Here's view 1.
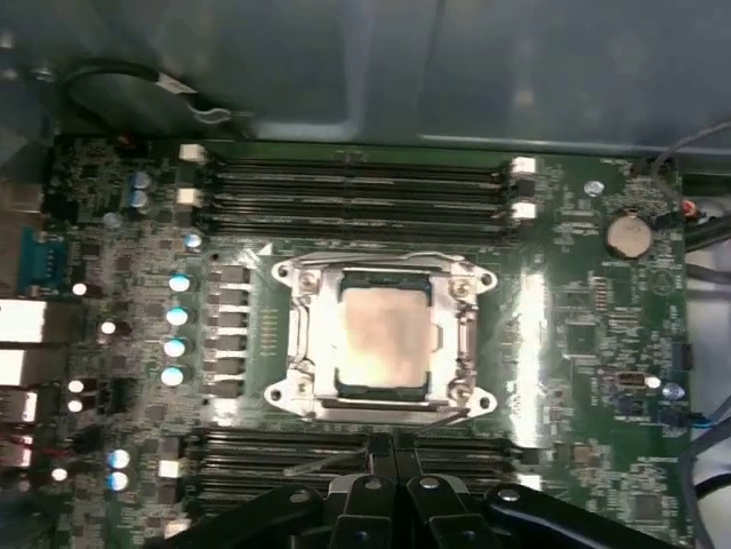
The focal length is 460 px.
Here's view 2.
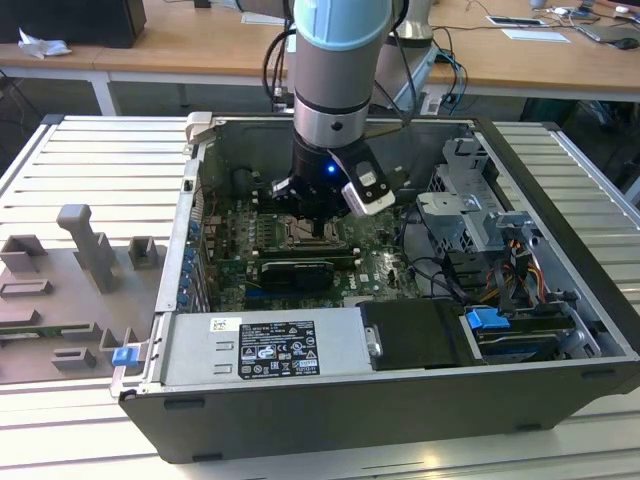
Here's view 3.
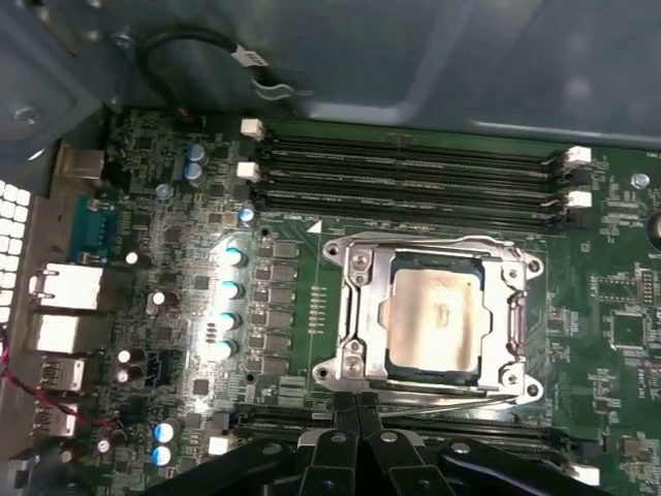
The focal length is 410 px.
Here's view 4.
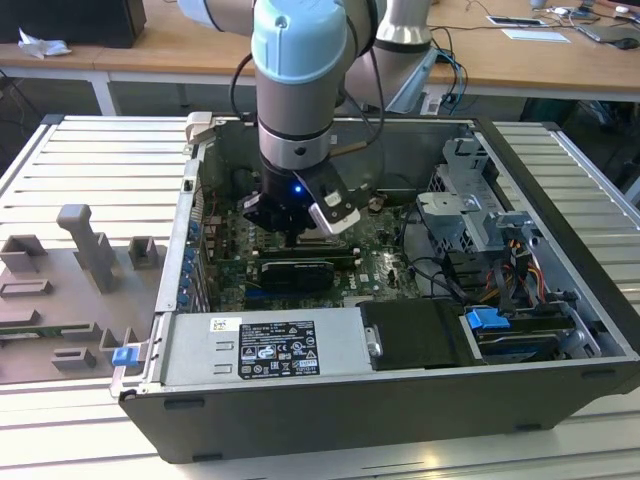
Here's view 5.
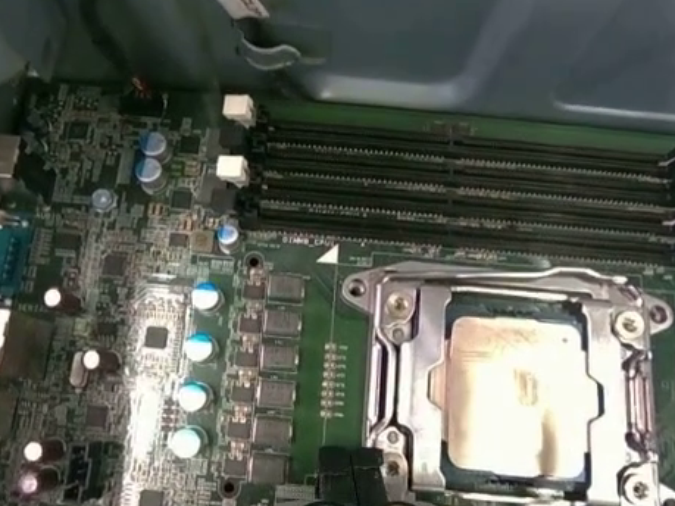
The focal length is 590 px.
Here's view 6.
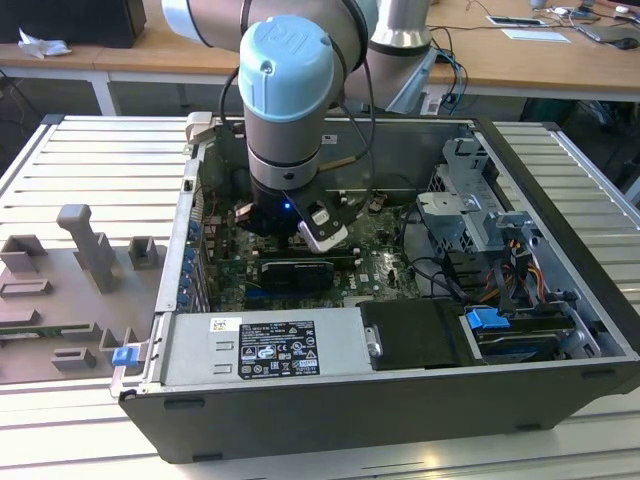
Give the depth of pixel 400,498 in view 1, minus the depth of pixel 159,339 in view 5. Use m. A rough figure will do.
-0.06m
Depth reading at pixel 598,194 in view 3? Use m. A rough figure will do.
0.20m
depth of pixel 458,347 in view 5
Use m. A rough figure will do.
0.17m
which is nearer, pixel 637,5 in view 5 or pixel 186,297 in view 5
pixel 637,5 in view 5
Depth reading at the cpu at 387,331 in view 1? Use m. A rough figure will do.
0.20m
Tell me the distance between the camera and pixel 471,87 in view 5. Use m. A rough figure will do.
0.19m
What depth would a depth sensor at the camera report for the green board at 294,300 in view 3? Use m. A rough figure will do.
0.19m
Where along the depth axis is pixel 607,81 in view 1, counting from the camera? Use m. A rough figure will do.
0.16m
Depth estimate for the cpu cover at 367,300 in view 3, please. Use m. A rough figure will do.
0.18m
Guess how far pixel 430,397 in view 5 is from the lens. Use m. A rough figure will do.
0.17m
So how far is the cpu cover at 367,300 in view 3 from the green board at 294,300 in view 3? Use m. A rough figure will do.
0.03m
